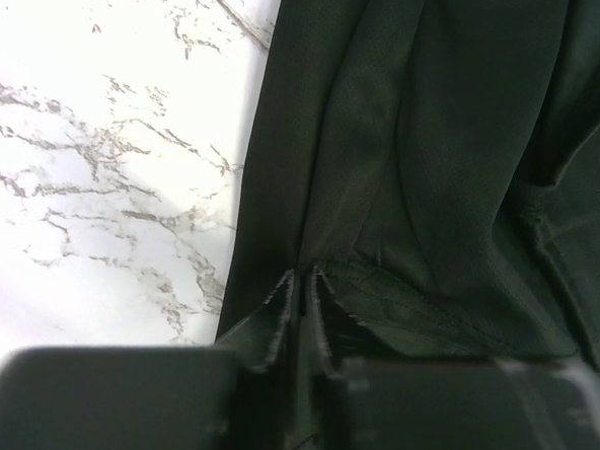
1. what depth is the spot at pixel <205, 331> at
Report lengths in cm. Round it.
15 cm
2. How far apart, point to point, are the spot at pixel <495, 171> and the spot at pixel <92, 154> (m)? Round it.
0.14 m
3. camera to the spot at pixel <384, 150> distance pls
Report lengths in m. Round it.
0.15 m
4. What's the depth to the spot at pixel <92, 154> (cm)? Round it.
13 cm
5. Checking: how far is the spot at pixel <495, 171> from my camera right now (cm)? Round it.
14 cm
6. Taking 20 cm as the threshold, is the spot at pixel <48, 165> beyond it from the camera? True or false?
False
